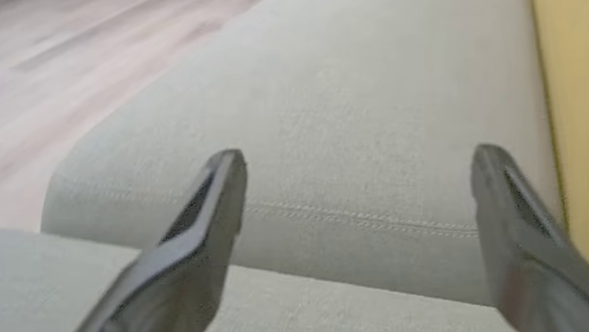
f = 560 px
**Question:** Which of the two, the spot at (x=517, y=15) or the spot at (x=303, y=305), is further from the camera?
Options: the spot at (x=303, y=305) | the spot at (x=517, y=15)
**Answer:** the spot at (x=517, y=15)

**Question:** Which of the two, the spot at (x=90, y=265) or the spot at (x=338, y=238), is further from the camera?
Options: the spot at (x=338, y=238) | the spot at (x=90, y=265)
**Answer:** the spot at (x=338, y=238)

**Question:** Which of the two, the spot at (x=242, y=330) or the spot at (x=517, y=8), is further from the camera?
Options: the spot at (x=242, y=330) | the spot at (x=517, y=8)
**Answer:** the spot at (x=517, y=8)

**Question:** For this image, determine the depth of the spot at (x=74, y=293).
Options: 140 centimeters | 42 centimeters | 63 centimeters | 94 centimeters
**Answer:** 42 centimeters

